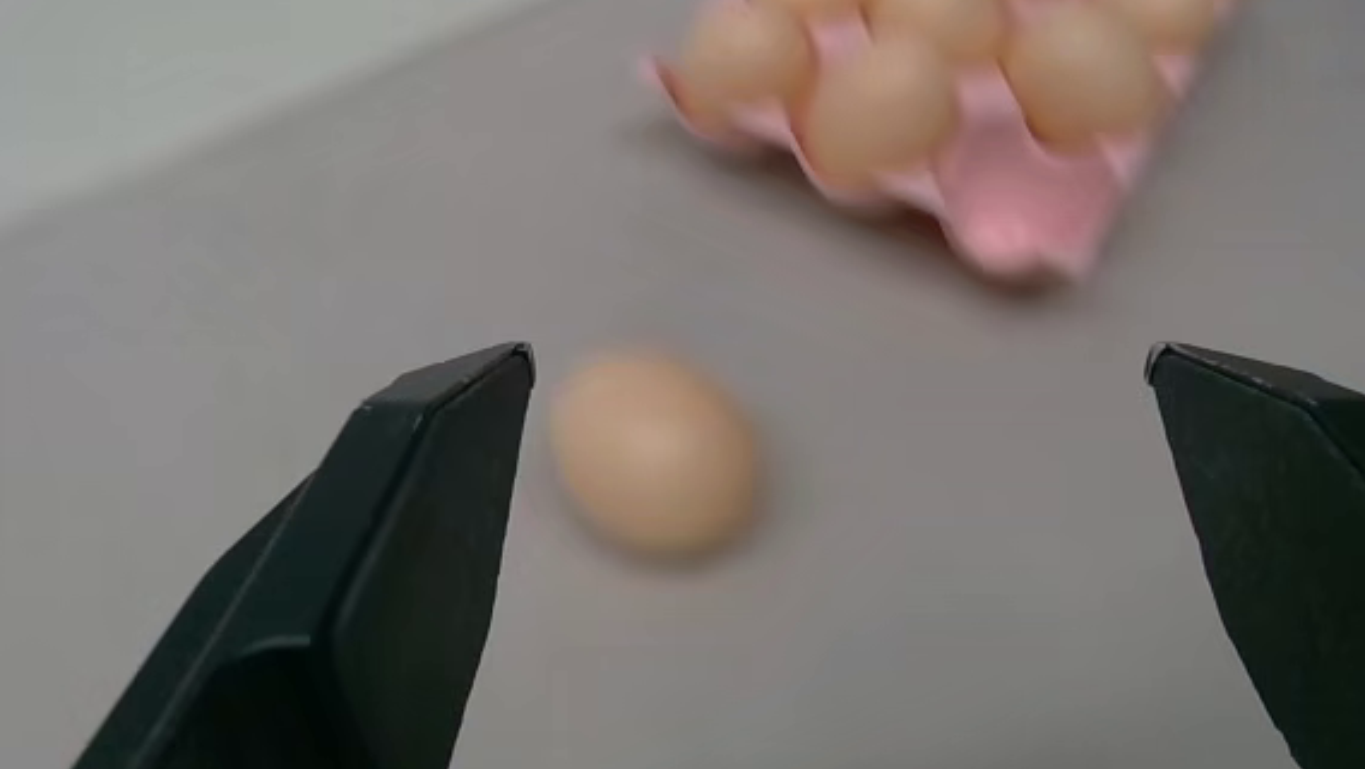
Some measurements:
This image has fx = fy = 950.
**Question:** Is the width of the loose egg located at (654, 450) above 4 inches?
**Answer:** no

